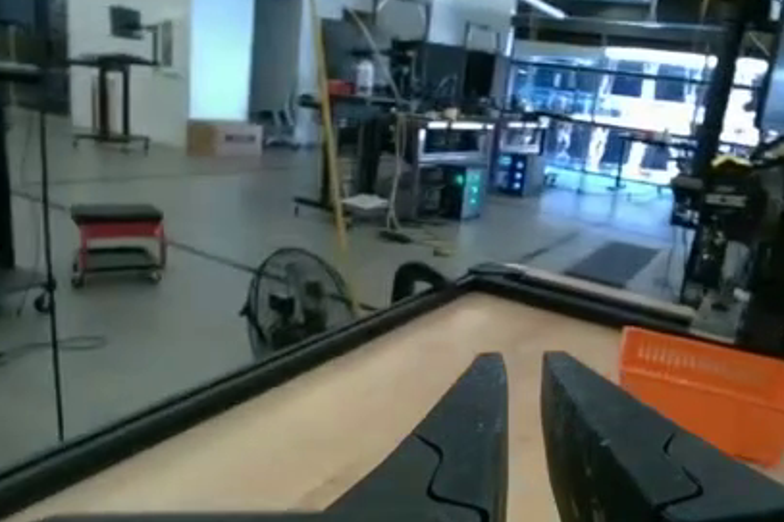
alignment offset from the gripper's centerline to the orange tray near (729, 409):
Right: 20 centimeters and down: 22 centimeters.
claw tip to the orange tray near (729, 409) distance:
45 centimeters.
